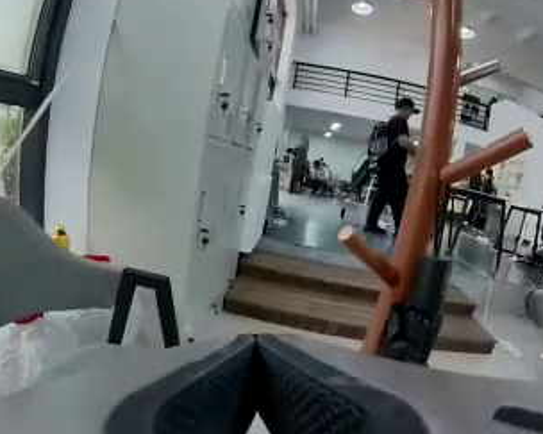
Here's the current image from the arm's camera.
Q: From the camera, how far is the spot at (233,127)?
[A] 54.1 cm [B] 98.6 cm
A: [B]
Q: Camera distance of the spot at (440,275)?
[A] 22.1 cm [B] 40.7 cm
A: [A]
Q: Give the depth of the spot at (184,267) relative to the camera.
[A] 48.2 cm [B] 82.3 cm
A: [B]
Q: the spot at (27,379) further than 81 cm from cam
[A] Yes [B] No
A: [B]
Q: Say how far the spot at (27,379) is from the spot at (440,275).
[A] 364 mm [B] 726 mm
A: [B]
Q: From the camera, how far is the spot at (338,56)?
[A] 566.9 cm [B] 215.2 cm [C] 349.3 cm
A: [A]
